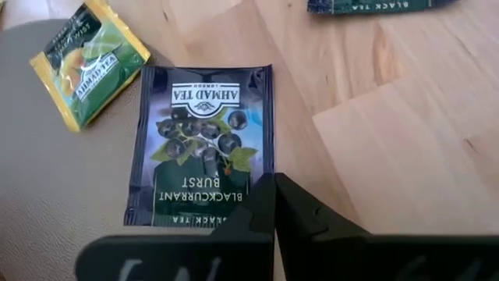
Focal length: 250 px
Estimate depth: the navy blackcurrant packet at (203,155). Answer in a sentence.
The depth is 107 mm.
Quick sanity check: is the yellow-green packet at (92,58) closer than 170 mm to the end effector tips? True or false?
true
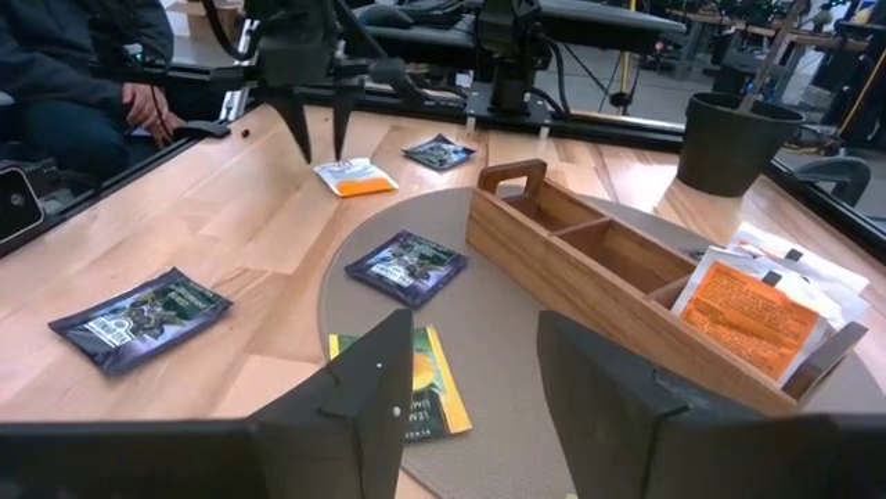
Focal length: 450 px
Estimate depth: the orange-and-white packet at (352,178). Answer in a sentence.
The depth is 466 mm.
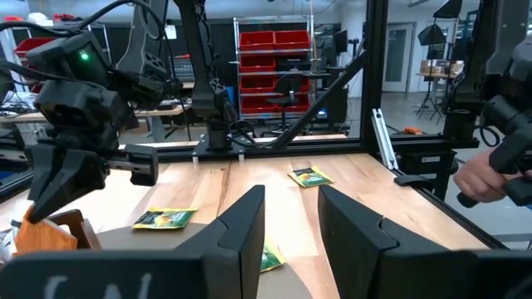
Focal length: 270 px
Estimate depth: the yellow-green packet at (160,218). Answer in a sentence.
The depth is 388 mm.
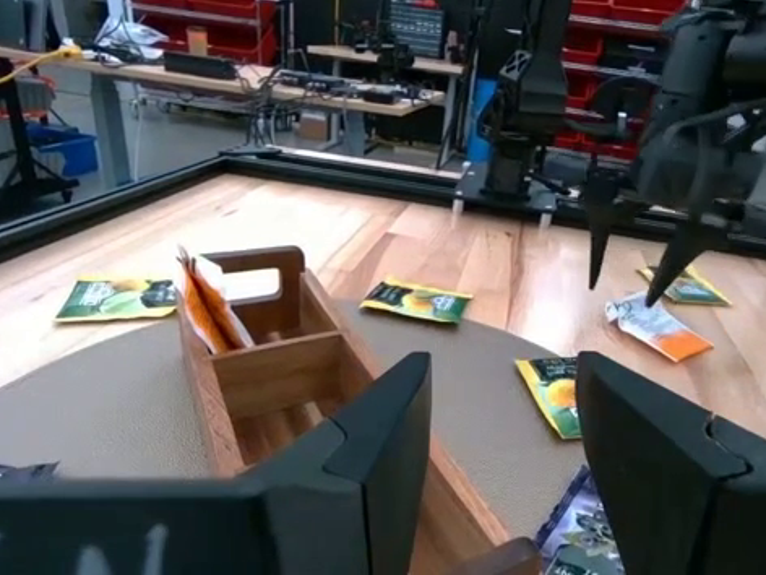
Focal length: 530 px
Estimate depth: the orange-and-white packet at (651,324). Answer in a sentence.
The depth is 434 mm.
